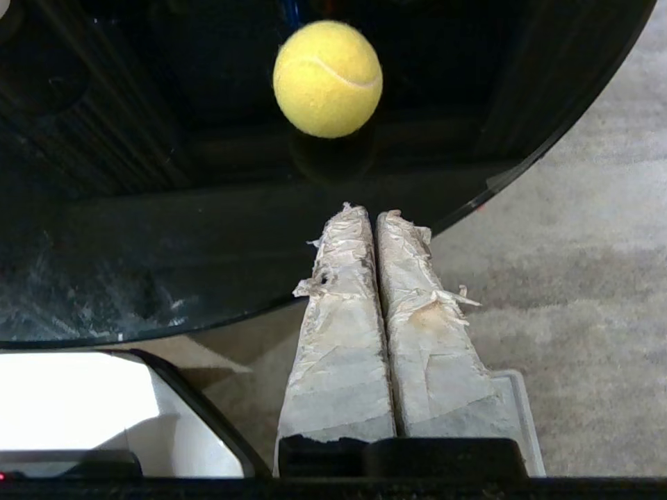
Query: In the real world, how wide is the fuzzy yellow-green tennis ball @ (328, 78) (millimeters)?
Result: Just about 64 millimeters.
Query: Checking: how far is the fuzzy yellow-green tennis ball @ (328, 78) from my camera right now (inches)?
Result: Estimated at 9.5 inches.
